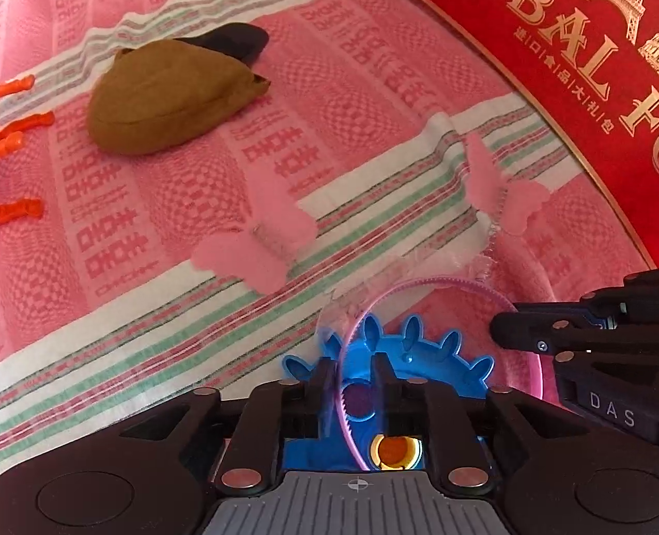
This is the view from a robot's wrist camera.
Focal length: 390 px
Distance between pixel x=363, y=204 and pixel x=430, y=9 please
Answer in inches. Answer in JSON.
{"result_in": 8.9}

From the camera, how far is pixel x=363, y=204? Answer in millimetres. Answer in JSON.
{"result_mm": 209}

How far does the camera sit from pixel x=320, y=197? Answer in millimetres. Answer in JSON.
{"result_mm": 209}

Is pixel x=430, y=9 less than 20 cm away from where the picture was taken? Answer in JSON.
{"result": false}

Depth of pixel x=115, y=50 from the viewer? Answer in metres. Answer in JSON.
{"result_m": 0.234}

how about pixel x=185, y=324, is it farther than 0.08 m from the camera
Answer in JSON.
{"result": true}

